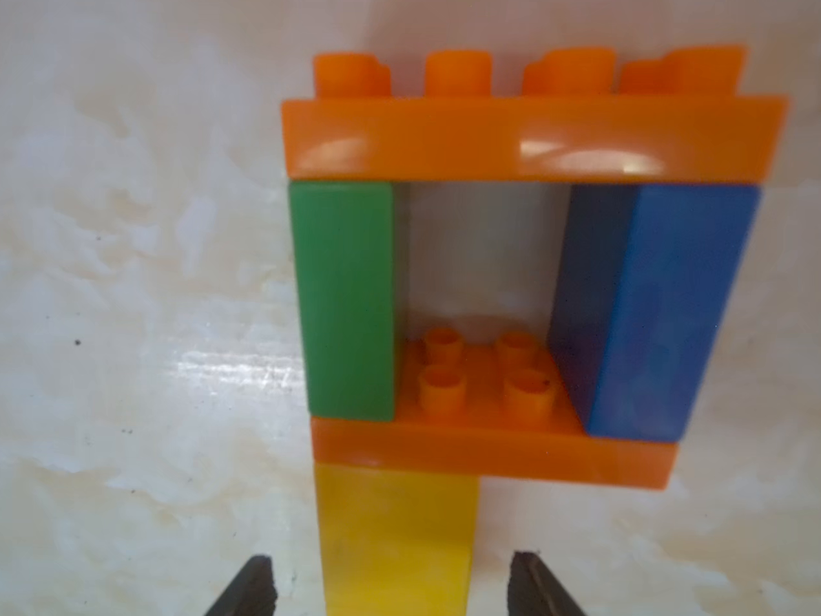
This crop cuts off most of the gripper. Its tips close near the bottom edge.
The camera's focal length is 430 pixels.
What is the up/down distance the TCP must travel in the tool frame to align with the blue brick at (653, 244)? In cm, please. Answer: up by 7.1
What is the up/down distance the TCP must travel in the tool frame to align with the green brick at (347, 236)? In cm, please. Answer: up by 7.1
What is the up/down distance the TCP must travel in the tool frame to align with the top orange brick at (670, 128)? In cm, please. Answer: up by 8.5
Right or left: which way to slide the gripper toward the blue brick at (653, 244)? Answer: right
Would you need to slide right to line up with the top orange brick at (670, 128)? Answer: yes
